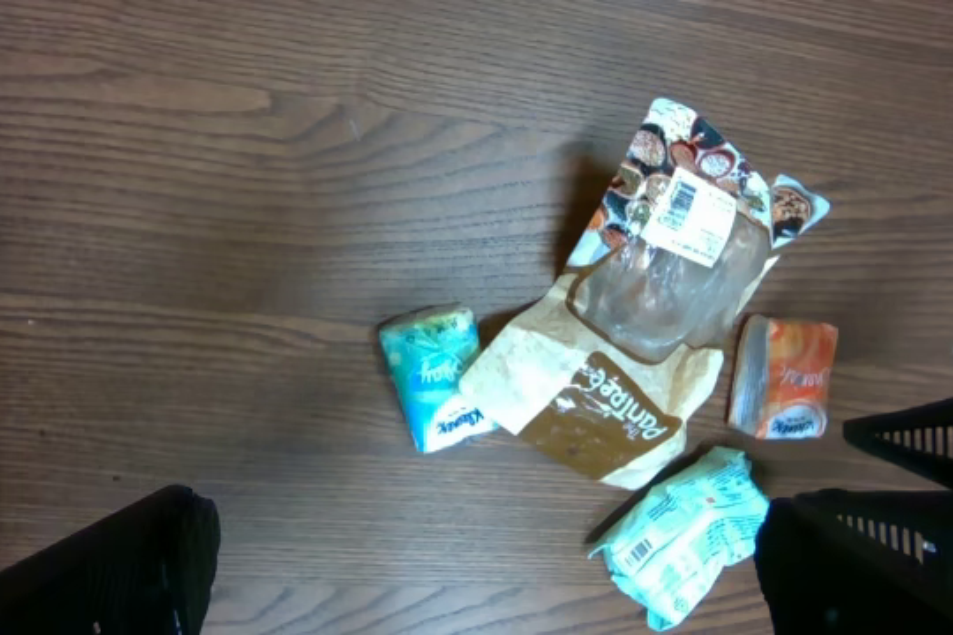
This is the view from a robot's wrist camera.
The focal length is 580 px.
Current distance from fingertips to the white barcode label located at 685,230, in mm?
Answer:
I'd put it at 242 millimetres.
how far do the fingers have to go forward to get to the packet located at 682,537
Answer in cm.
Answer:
19.2 centimetres or so.
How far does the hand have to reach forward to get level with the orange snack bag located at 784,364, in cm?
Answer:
Around 23.3 centimetres forward.
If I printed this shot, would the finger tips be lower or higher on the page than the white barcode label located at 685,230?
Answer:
In the shot, the finger tips appear lower than the white barcode label located at 685,230.
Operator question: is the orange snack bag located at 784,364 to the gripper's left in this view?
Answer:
nope
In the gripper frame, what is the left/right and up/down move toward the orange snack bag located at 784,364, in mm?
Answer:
You'd move 186 millimetres to the right and 107 millimetres down.
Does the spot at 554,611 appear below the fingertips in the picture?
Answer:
Yep.
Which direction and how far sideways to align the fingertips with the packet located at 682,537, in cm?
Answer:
About 12.6 centimetres to the right.
